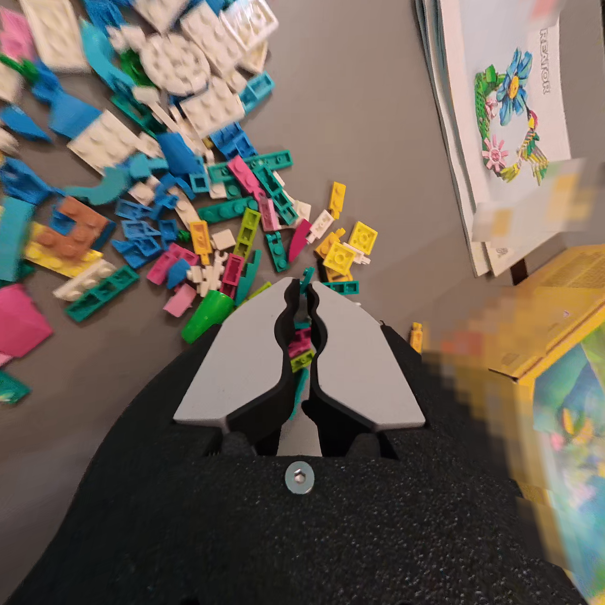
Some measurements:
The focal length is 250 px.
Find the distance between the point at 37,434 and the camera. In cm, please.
12.0
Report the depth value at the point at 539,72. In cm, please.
20.0
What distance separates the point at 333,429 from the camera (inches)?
2.8
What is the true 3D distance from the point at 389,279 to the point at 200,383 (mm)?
146
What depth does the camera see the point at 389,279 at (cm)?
18.0
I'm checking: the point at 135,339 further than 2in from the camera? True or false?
True.
